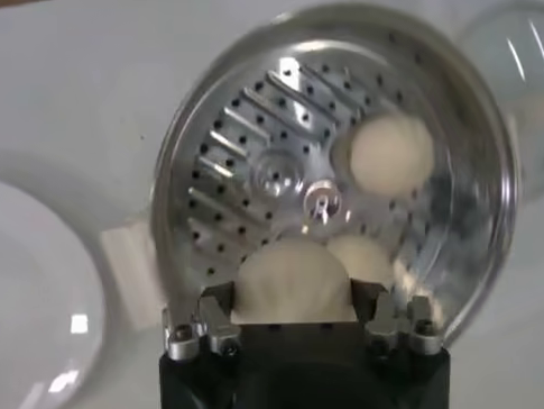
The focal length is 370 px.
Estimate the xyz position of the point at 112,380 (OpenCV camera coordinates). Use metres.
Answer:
(-0.208, 0.230, 0.483)

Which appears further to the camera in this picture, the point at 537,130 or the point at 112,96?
the point at 537,130

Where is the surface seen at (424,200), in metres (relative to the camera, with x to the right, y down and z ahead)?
(0.152, -0.004, 0.364)

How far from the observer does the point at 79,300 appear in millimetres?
447

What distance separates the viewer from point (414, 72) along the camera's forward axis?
320 mm

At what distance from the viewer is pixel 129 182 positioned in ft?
1.480

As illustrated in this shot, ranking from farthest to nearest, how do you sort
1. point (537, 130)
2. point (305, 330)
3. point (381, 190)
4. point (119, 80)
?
point (537, 130), point (119, 80), point (381, 190), point (305, 330)

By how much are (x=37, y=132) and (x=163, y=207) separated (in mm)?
235

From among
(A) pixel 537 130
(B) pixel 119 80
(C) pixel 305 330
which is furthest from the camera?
(A) pixel 537 130

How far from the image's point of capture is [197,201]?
0.321 metres

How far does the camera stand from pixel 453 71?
28.8 centimetres

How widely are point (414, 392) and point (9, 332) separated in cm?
48.5

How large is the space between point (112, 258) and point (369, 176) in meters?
0.219

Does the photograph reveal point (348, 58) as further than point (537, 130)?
No

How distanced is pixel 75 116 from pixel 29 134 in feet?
0.172

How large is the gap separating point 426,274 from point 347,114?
0.584 feet

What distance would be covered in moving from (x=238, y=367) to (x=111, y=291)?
37.7 centimetres

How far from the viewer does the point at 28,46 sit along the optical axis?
0.406 m

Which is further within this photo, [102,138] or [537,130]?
[537,130]

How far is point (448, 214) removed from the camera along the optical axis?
0.360 metres

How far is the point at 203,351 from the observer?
15.0cm

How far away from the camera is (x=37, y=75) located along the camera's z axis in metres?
0.412

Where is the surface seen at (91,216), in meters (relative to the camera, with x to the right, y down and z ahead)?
(-0.216, 0.014, 0.447)
